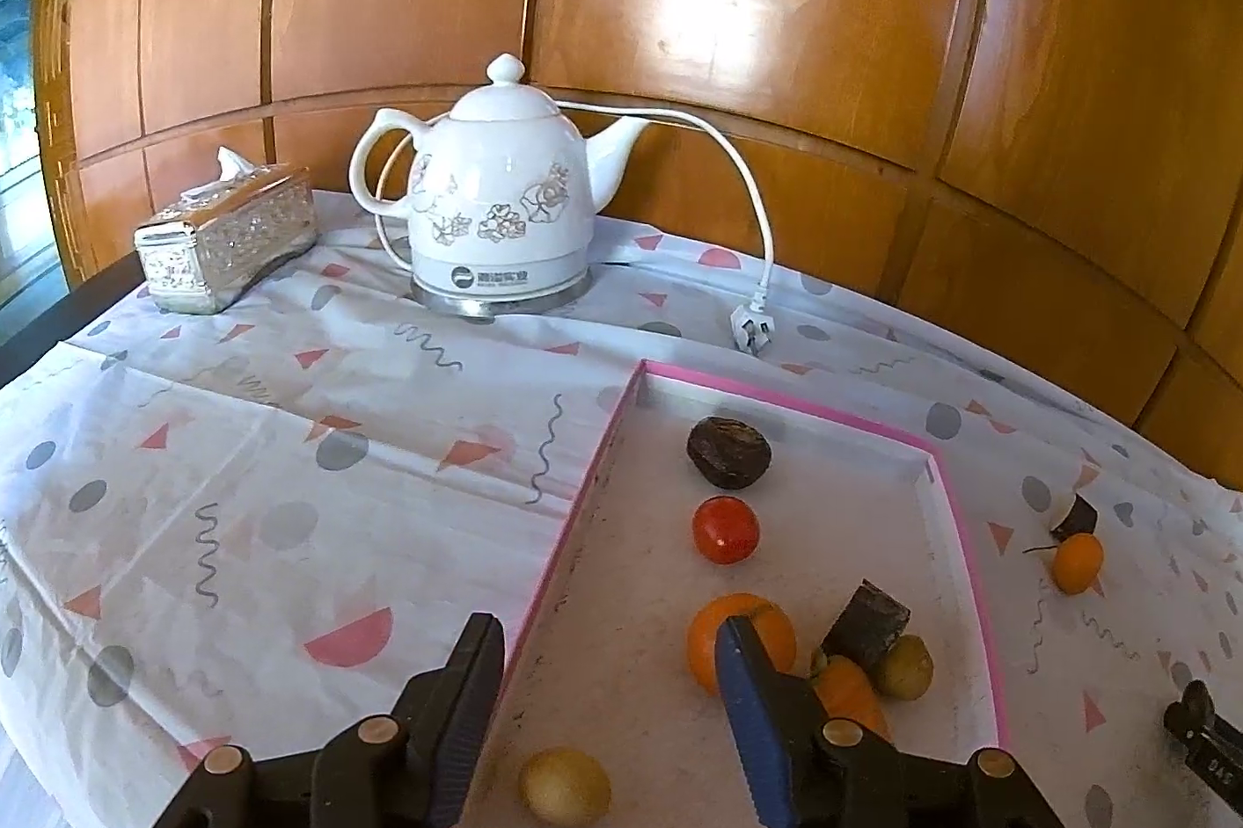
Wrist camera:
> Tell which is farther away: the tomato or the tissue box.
the tissue box
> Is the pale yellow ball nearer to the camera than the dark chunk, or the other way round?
the pale yellow ball
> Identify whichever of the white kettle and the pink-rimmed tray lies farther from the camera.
the white kettle
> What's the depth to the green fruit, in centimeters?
17.9 centimetres
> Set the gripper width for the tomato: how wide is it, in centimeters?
2.9 centimetres
